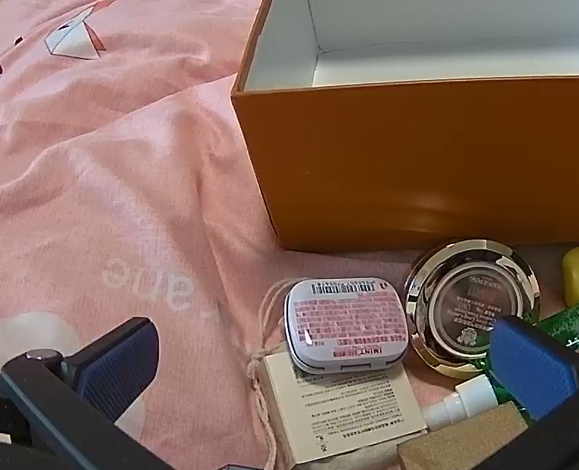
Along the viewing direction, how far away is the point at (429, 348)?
~0.282 metres.
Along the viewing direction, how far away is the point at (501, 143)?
~0.244 metres.
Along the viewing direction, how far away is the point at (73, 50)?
~0.437 metres.
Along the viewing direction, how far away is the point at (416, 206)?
~0.287 metres.
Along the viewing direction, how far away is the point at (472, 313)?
~0.279 metres.
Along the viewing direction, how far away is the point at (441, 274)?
~0.282 metres.
